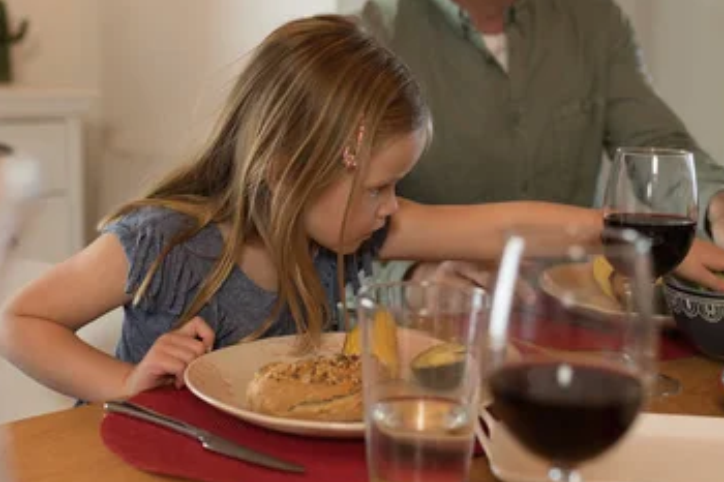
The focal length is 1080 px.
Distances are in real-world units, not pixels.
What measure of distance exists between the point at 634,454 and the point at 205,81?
7.57 ft

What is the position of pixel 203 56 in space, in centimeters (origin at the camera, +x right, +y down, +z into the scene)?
(-45, -53, 309)

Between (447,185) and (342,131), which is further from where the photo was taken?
(447,185)

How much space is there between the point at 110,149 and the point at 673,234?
276cm

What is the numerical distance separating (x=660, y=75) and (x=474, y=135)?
179 cm

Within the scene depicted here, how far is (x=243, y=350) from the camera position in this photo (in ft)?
3.62

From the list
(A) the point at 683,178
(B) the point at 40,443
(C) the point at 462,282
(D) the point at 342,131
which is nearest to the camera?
(C) the point at 462,282

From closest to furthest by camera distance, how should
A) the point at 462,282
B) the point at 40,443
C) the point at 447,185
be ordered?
the point at 462,282, the point at 40,443, the point at 447,185

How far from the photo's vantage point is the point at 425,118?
54.5 inches

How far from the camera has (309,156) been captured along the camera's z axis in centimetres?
131

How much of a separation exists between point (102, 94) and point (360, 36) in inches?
91.3

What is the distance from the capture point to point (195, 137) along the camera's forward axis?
1656mm

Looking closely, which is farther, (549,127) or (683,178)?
(549,127)

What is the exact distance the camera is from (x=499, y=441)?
842 mm

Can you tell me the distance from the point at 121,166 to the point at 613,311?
3058mm

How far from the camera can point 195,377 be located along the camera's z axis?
3.28 feet

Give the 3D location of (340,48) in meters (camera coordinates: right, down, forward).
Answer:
(-0.03, -0.24, 1.35)

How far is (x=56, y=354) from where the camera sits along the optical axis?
3.96ft

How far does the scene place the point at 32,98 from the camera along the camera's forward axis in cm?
291

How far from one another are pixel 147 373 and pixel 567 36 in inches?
58.4

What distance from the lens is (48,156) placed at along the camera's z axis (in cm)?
299

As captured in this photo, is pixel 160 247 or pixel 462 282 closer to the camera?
pixel 462 282

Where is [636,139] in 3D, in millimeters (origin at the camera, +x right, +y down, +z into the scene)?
(558, -206, 2167)
